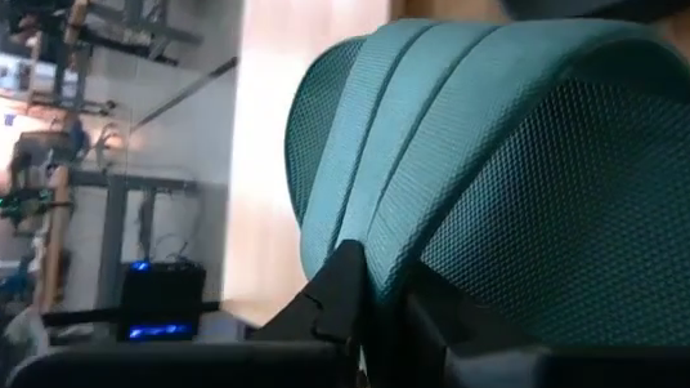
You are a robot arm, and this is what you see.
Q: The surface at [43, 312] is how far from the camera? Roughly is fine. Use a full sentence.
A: The estimated depth of the surface at [43, 312] from the camera is 253 centimeters.
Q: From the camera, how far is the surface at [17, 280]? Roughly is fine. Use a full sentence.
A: The camera is separated from the surface at [17, 280] by 265 centimeters.
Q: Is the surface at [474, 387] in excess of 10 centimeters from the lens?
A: no
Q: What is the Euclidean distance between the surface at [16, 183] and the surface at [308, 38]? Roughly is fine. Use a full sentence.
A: In the real scene, the surface at [16, 183] and the surface at [308, 38] are separated by 370 centimeters, point to point.
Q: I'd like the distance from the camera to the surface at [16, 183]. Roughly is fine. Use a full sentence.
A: Looking through the camera, the surface at [16, 183] is about 307 centimeters away.
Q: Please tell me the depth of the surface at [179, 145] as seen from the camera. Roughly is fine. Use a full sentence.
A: Looking through the camera, the surface at [179, 145] is about 344 centimeters away.
